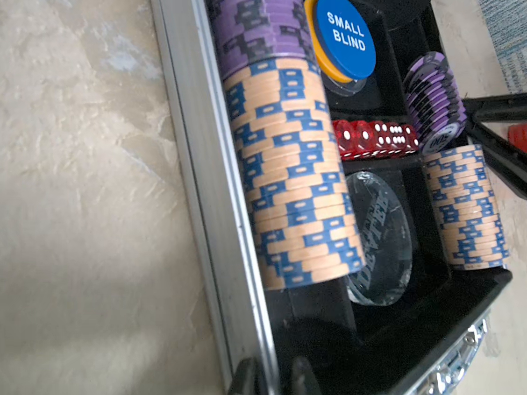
- end effector lateral offset to the yellow disc @ (313,0): 19 mm to the right
- jaw tips to the yellow disc @ (313,0) forward along the gripper's axis: 128 mm
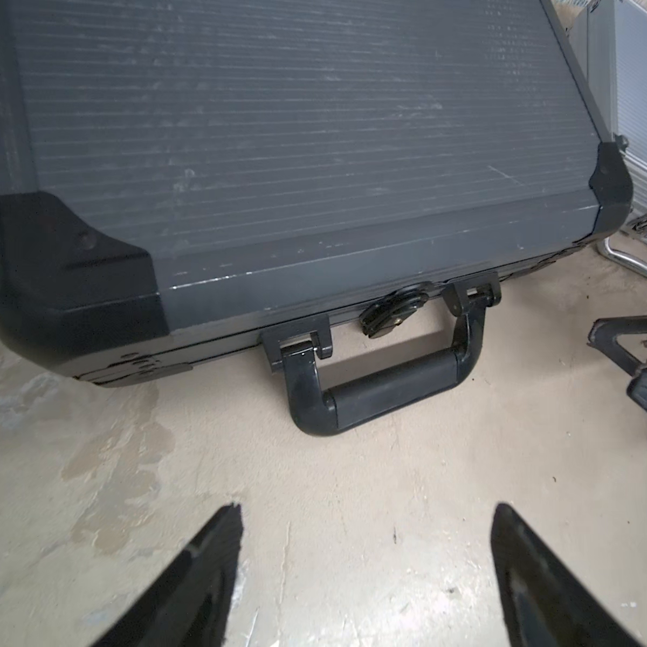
- end effector lateral offset to the smooth dark grey case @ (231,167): 56 mm to the left
- jaw tips to the smooth dark grey case forward along the gripper's axis: 95 mm
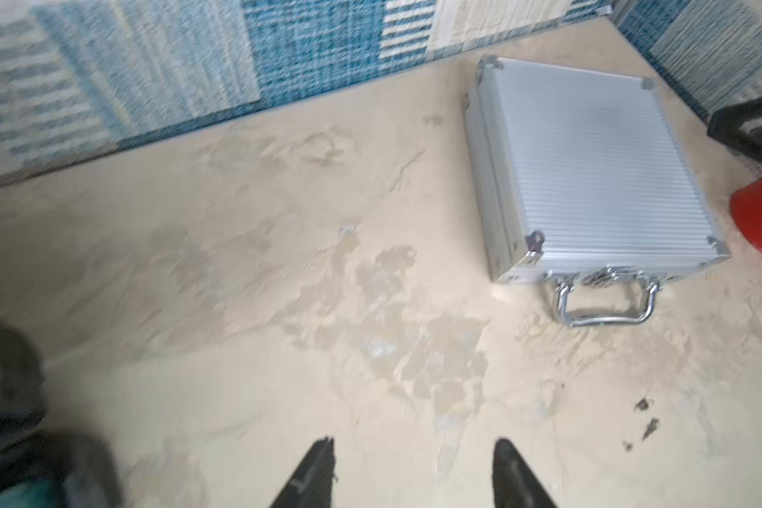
- end effector lateral offset to the ribbed silver case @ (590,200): 150 mm to the right
- jaw tips to the ribbed silver case forward along the gripper's axis: 234 mm
